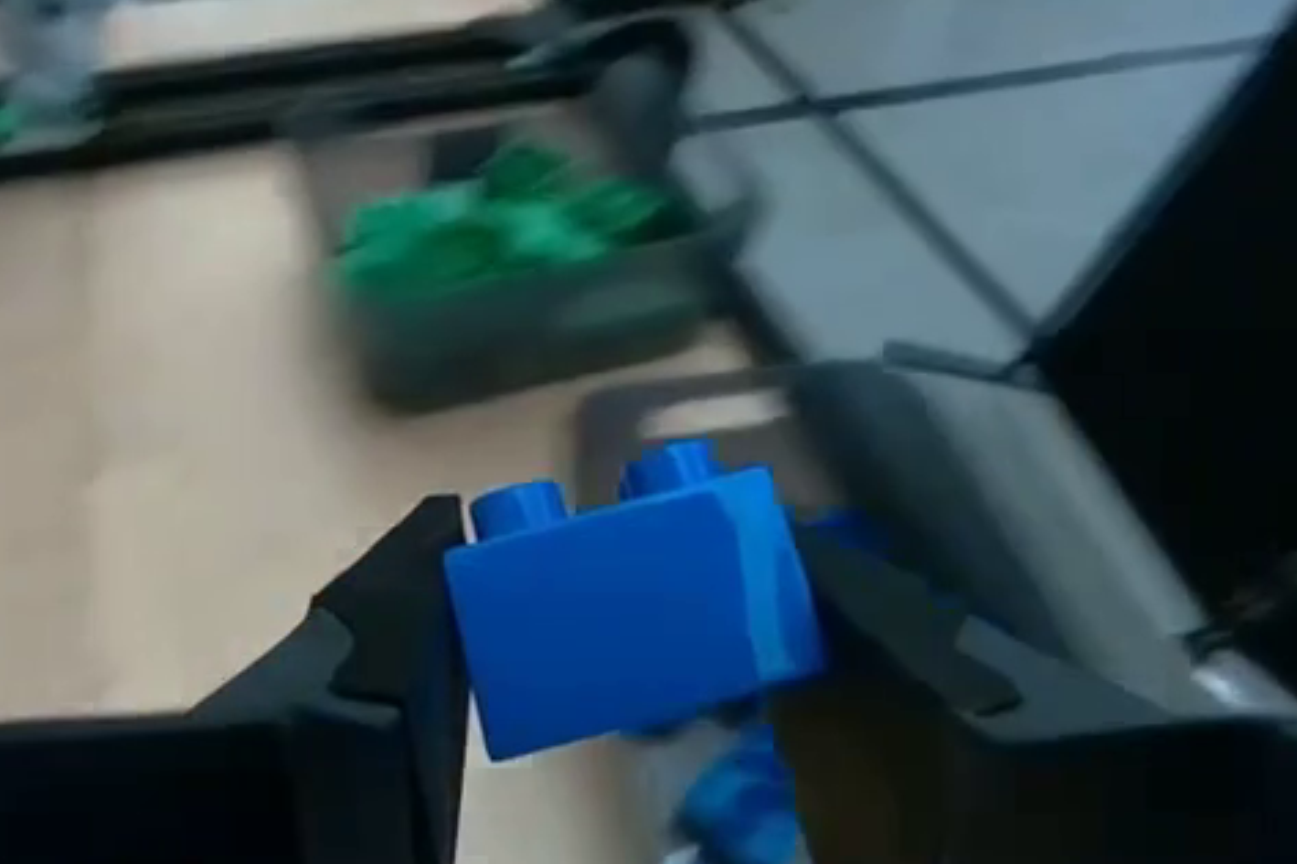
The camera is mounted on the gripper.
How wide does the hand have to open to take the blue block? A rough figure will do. Approx. 2 cm.
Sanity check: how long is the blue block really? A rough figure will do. Approx. 3 cm.
